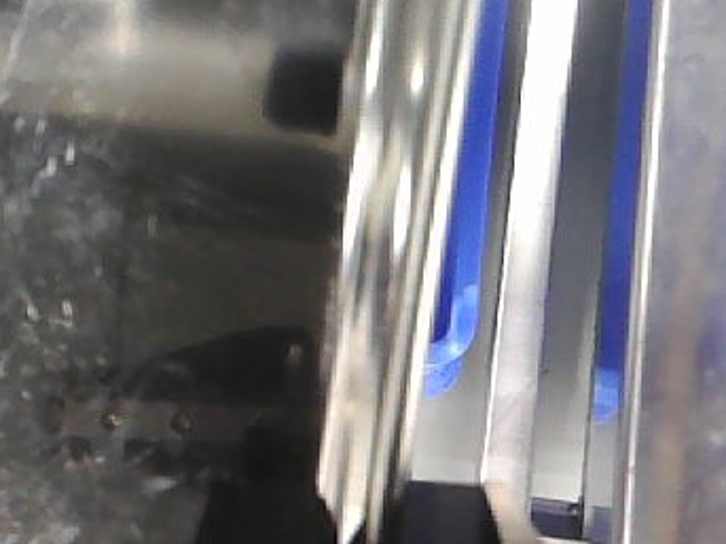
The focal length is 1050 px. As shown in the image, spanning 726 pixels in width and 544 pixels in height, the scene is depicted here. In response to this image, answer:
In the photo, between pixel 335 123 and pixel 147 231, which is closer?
pixel 147 231

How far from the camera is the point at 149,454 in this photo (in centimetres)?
12.4

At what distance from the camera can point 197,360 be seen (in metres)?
0.12

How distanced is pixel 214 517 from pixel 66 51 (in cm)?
5.5

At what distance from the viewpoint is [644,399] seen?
0.732 ft

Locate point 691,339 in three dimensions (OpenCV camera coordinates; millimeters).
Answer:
(70, 14, 225)

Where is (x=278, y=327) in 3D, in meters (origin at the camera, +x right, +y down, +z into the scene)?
(-0.011, 0.007, 0.133)

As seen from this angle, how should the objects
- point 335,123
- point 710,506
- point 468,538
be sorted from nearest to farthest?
point 468,538 < point 335,123 < point 710,506

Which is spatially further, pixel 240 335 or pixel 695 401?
pixel 695 401

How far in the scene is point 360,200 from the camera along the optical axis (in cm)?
16.6

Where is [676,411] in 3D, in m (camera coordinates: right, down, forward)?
(0.066, 0.029, 0.221)

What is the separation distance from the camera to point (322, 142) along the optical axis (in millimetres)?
149

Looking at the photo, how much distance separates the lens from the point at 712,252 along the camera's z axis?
229 mm

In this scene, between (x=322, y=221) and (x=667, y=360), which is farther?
(x=667, y=360)

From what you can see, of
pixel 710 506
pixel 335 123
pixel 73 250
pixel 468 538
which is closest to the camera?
pixel 468 538

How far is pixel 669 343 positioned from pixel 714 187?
0.121 feet

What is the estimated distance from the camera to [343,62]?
0.16m

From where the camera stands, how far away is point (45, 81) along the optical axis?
0.12 metres

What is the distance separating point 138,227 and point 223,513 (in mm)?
37

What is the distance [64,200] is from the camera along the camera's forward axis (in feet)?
0.39

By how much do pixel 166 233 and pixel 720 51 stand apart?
0.16 meters

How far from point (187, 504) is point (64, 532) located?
0.01 meters
